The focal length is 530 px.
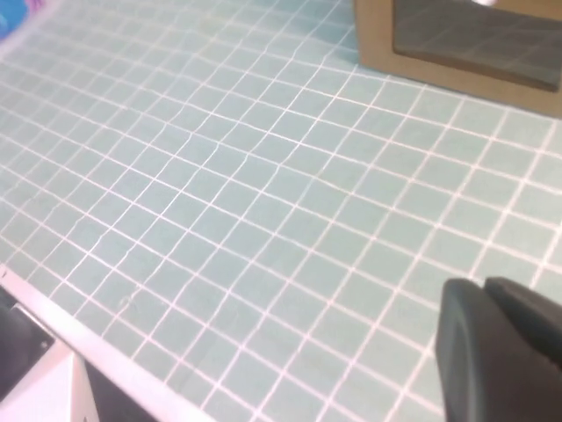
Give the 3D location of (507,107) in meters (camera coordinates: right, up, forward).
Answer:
(0.243, 0.114, 0.557)

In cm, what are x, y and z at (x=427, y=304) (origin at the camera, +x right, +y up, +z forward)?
(13.2, -7.6, 46.1)

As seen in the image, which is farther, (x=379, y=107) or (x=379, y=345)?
(x=379, y=107)

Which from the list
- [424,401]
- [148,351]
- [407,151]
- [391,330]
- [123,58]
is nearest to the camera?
[424,401]

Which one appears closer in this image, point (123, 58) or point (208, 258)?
point (208, 258)

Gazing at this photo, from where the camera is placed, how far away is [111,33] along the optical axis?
87.8 centimetres

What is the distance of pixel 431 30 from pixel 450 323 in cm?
50.3

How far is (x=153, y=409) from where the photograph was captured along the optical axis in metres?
0.479

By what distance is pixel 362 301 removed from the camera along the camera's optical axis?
48.1 cm

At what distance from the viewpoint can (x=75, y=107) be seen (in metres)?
0.787

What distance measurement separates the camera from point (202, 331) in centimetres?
51.0

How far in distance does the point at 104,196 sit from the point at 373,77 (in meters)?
0.359

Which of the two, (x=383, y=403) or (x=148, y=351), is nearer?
(x=383, y=403)

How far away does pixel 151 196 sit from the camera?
63.7cm

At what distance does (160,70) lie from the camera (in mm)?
781

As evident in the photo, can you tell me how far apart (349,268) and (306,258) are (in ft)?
0.149

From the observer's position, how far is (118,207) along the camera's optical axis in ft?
2.106

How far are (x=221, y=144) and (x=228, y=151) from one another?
0.017 metres

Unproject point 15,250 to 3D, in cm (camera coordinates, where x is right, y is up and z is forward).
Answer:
(-31.4, -4.0, 64.9)

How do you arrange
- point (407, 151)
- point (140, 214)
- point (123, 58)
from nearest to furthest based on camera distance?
1. point (407, 151)
2. point (140, 214)
3. point (123, 58)

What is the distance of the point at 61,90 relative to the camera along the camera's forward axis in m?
0.822

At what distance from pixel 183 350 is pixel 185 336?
14 millimetres

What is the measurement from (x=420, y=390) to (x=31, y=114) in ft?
2.246
